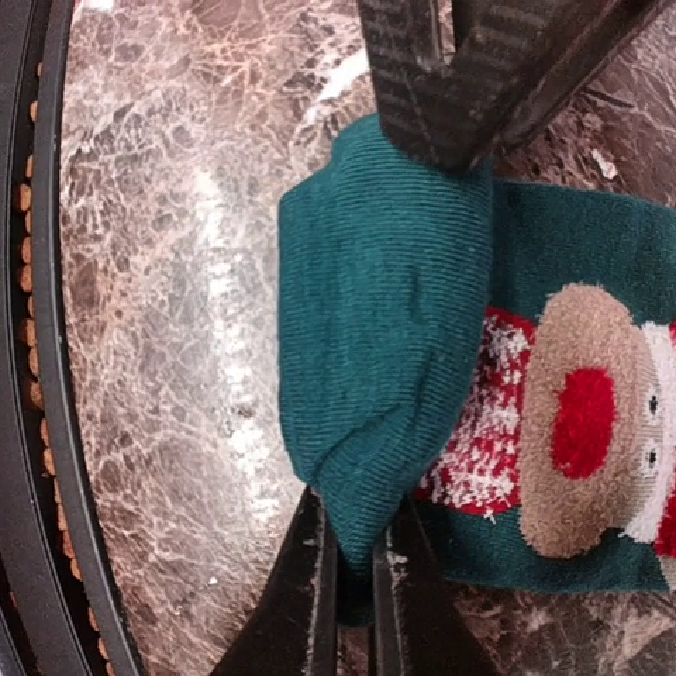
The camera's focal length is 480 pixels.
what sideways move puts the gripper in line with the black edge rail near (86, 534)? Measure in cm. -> left by 6.7 centimetres
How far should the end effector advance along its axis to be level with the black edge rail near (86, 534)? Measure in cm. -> 0.6 centimetres
